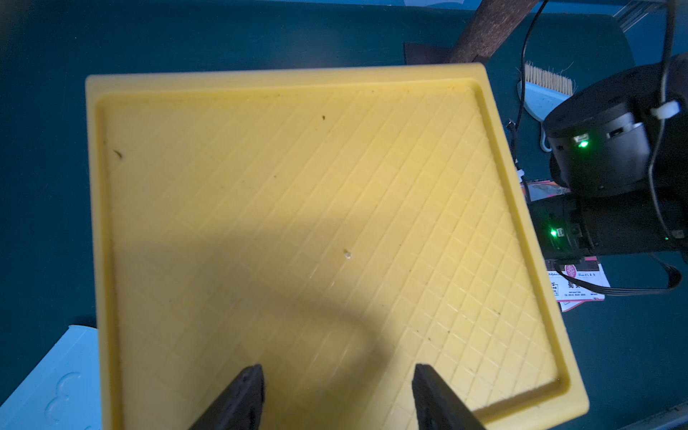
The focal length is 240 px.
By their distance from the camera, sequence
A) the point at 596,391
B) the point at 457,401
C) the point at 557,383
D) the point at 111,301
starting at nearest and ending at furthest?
the point at 457,401 → the point at 111,301 → the point at 557,383 → the point at 596,391

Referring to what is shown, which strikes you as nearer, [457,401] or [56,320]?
[457,401]

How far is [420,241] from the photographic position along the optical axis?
12.4 centimetres

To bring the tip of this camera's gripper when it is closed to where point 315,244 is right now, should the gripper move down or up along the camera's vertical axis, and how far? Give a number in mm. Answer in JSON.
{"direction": "up", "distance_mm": 40}

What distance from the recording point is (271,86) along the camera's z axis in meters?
0.120

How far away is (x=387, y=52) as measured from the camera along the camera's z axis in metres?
0.399

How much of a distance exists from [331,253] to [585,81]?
2.162 feet

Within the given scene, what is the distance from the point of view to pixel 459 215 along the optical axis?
13.1 cm

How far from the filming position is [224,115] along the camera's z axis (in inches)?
4.69

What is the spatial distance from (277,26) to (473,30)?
0.283 metres

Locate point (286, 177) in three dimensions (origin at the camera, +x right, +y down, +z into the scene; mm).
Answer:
(-27, -21, 119)

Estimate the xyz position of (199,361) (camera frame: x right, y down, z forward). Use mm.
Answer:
(-58, 53, 99)

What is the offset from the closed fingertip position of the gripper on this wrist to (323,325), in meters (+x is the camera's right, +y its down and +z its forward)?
(-0.008, -0.007, 0.014)

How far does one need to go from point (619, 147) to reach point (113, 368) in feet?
0.935

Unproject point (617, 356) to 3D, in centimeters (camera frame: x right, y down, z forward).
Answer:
(43.9, 19.8, 37.8)

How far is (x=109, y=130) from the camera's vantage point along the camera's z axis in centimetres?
11.0

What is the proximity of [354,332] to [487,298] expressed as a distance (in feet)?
0.237

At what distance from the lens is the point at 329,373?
0.346 ft

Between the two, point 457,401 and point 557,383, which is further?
point 557,383

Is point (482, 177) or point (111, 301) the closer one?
point (111, 301)

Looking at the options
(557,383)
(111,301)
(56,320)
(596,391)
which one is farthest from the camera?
(596,391)

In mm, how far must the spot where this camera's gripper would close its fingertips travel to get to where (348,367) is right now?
16

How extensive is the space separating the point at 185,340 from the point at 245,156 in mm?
80

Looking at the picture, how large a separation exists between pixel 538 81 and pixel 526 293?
19.48 inches

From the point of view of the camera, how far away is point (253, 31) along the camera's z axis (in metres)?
0.364

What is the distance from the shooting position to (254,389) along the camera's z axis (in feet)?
0.271

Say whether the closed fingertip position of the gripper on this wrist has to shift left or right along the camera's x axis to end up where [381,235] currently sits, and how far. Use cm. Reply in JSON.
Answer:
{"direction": "right", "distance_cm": 2.1}
